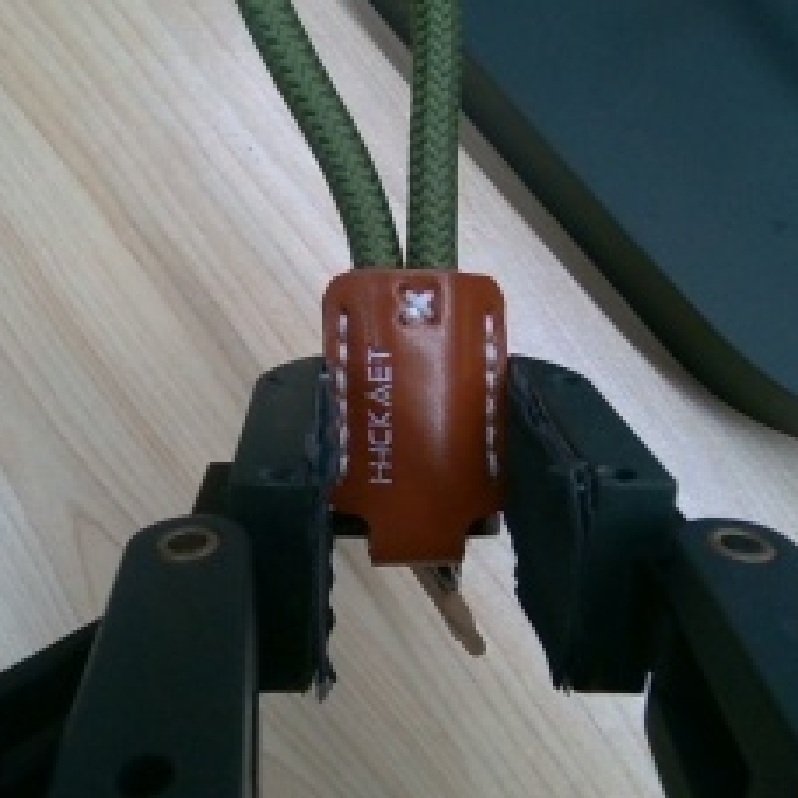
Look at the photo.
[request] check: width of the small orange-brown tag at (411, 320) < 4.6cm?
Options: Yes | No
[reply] Yes
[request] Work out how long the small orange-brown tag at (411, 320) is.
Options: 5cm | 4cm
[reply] 4cm
